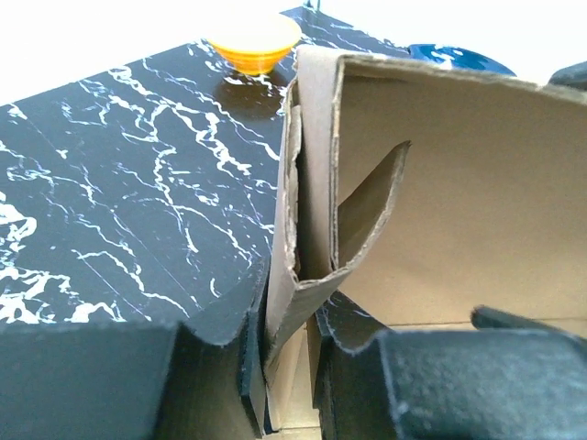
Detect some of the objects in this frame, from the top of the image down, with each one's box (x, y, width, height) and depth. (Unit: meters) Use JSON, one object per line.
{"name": "yellow bowl", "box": [206, 14, 96, 61], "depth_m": 0.479}
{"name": "blue bowl", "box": [408, 44, 108, 32], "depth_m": 0.468}

